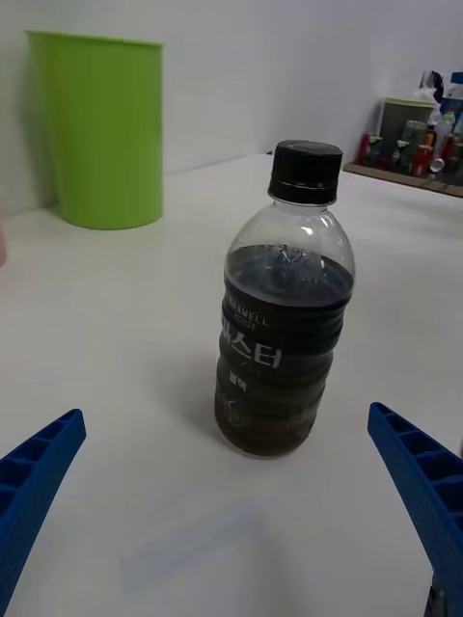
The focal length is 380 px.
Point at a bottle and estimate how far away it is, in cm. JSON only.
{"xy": [284, 339], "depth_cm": 18.7}
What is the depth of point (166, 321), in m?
0.359
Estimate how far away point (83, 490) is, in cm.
21.4
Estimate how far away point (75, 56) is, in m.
0.409
